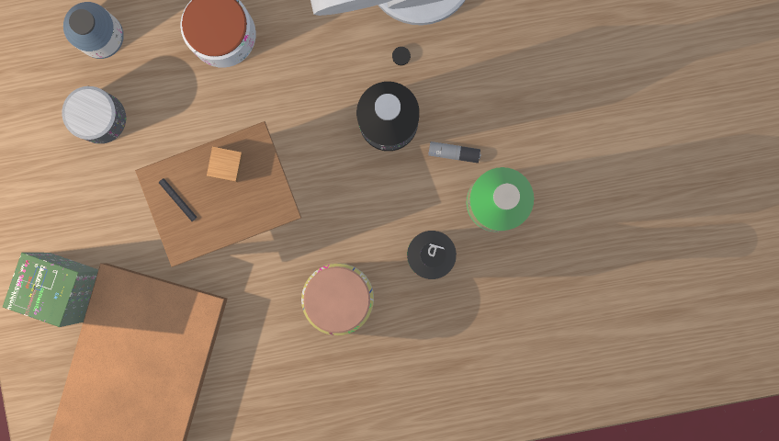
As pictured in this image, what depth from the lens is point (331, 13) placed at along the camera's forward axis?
2699 mm

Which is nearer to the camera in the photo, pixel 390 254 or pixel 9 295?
pixel 9 295

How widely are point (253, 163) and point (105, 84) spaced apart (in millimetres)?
269

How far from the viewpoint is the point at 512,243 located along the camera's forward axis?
296.2 cm

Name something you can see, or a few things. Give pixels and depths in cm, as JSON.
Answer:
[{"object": "battery", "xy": [454, 152], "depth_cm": 294.6}, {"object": "bottle", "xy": [388, 116], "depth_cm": 266.4}]

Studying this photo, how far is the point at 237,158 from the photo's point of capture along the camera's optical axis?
9.132ft

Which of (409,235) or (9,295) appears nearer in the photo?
(9,295)

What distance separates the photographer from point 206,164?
9.250 ft

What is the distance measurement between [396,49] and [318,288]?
0.334 metres

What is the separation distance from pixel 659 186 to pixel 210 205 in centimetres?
58.2

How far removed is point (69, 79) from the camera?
2967mm

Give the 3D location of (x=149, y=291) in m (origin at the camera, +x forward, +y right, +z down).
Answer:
(2.900, -0.302, 0.089)

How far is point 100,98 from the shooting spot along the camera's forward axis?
9.333 feet

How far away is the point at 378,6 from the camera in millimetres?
2967

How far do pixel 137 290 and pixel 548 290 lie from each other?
20.65 inches

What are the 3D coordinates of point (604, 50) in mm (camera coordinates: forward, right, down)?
(2965, 277, -219)

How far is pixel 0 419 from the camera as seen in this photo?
149.32 inches
